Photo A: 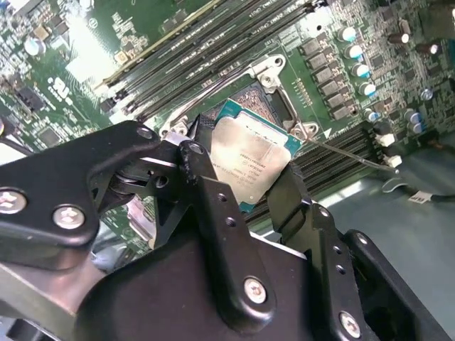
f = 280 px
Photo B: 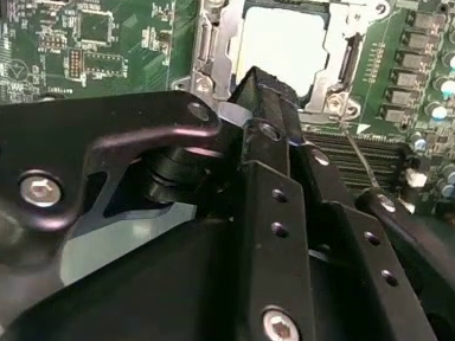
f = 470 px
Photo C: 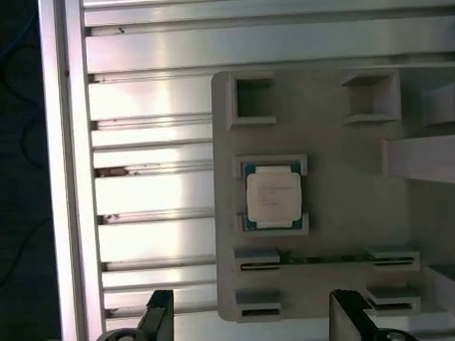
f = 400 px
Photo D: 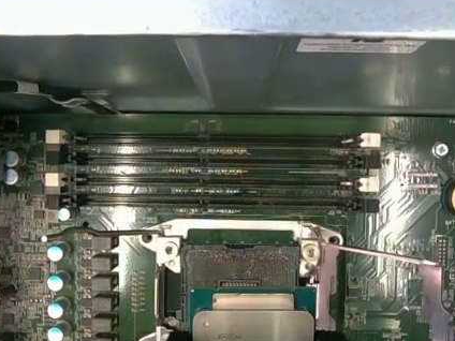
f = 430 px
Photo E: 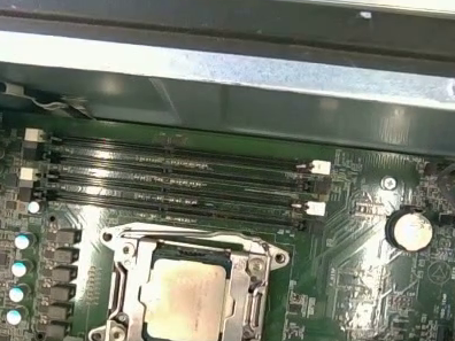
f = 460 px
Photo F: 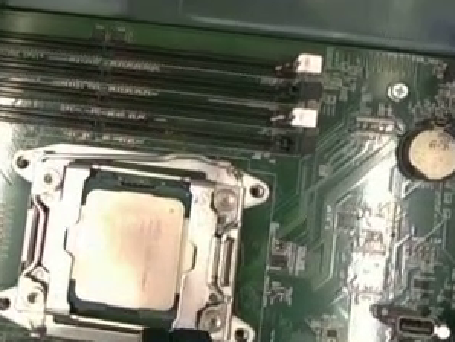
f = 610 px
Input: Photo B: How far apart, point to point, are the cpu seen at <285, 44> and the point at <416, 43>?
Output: 68 mm.
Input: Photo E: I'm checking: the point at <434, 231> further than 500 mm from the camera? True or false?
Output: False.
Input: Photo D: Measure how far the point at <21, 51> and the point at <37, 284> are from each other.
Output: 136 mm.
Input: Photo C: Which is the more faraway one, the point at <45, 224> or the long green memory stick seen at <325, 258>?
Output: The point at <45, 224>.
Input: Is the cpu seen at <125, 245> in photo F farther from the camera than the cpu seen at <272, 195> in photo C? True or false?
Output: False.
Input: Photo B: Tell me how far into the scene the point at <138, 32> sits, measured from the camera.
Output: 235 mm.
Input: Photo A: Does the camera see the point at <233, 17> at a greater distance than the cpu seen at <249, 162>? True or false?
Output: True.
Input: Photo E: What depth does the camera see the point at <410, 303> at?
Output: 250 mm.
